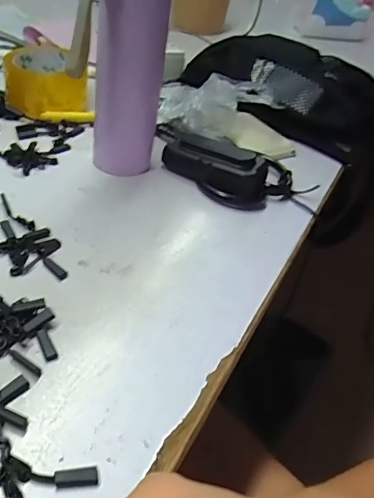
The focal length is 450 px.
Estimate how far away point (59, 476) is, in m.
0.24
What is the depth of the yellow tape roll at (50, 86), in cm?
57.5
